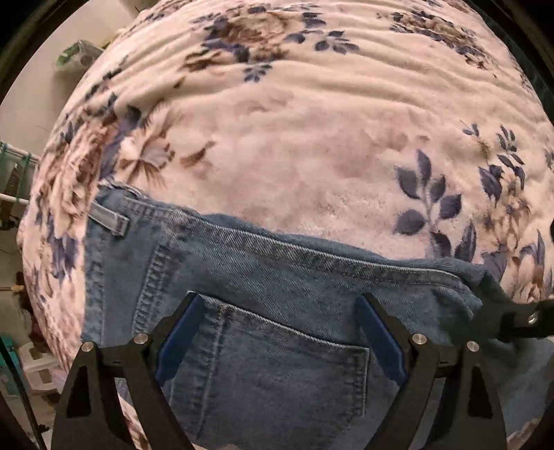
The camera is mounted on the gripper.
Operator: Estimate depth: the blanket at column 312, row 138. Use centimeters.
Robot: I'd estimate 17.6cm.
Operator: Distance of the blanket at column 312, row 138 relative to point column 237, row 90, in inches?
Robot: roughly 4.3in
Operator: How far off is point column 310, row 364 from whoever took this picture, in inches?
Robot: Roughly 4.5in.
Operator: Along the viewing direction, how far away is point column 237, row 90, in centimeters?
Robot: Roughly 19.6cm.
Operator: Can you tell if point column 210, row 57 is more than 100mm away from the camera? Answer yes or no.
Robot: Yes
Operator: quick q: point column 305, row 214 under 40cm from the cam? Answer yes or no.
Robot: Yes
